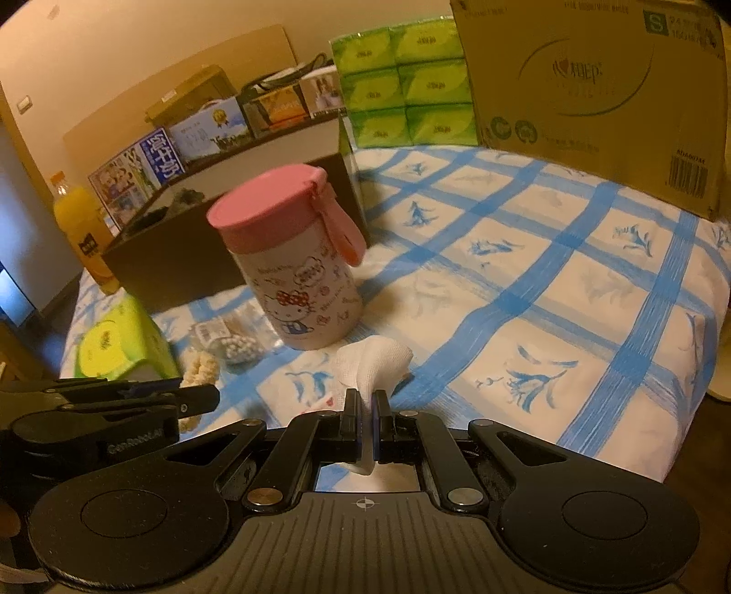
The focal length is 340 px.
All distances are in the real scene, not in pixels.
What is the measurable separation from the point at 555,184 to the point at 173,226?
471mm

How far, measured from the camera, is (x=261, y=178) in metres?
0.261

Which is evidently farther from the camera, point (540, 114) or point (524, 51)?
point (540, 114)

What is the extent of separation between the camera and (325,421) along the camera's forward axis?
10.0 cm

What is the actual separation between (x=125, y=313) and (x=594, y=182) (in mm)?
578

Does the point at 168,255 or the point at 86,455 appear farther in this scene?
the point at 168,255

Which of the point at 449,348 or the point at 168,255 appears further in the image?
the point at 168,255

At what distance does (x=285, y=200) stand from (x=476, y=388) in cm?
18.1

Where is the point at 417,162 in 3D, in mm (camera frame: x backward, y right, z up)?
(-520, 89, 254)

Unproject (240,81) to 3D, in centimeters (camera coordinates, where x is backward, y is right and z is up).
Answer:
(-144.4, -67.0, 127.4)

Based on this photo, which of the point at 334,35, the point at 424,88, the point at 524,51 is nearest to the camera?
the point at 524,51

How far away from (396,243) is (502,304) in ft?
0.489

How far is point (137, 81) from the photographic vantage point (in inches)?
44.74

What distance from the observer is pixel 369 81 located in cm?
53.6

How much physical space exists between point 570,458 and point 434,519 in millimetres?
38

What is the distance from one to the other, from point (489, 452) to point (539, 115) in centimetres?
50.0

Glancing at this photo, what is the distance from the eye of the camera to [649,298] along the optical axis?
0.720 feet

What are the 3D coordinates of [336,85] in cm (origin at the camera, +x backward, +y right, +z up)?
(-60.4, -5.8, 49.0)

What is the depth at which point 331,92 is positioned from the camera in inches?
24.55

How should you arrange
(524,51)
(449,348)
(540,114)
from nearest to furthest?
1. (449,348)
2. (524,51)
3. (540,114)

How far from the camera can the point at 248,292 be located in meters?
0.385

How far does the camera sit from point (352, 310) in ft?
0.977

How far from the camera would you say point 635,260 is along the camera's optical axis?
0.253 m
